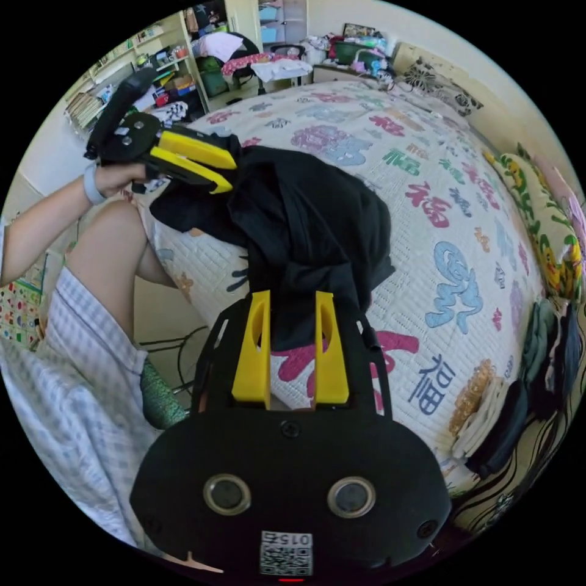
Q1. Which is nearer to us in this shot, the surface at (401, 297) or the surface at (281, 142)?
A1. the surface at (401, 297)

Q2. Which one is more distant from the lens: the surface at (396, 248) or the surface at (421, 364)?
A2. the surface at (396, 248)

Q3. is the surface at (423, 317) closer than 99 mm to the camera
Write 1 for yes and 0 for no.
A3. 0

